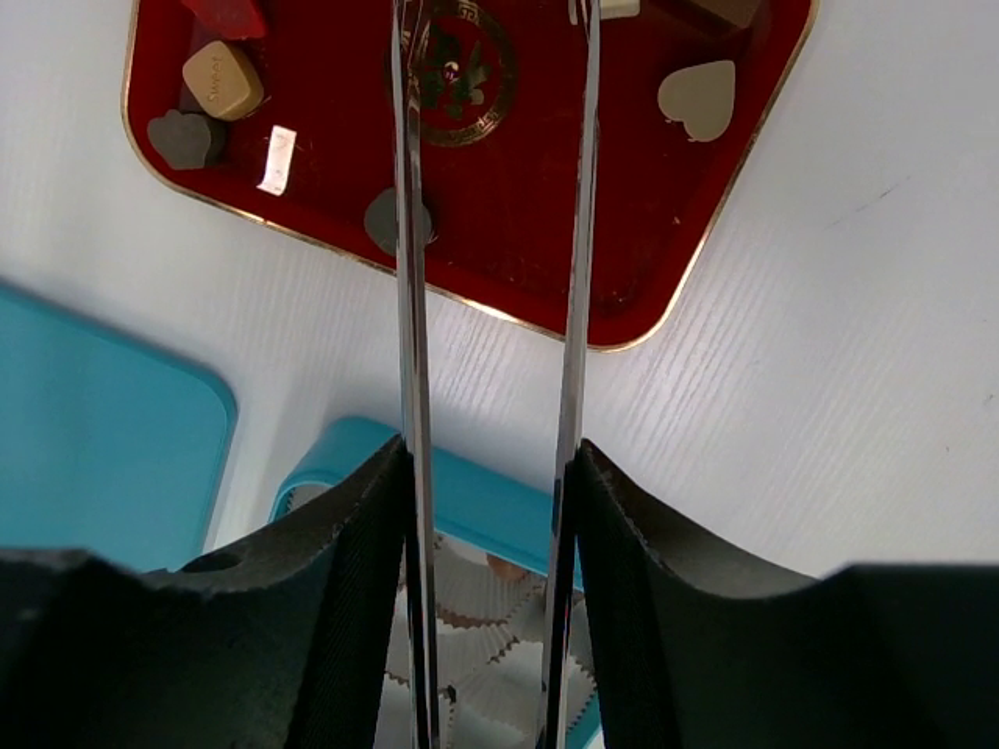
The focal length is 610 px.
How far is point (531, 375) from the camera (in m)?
0.293
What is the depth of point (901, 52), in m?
0.232
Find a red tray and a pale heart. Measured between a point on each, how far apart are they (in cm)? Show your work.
Red tray: at (501, 156), depth: about 25.6 cm
Pale heart: at (695, 94), depth: about 23.0 cm
Gap across the image: about 7.5 cm
Depth gap = 25.6 - 23.0 = 2.6 cm
Straight-line distance = sqrt(gap across the image^2 + depth gap^2) = sqrt(7.5^2 + 2.6^2) = 7.9 cm
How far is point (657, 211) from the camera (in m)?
0.259
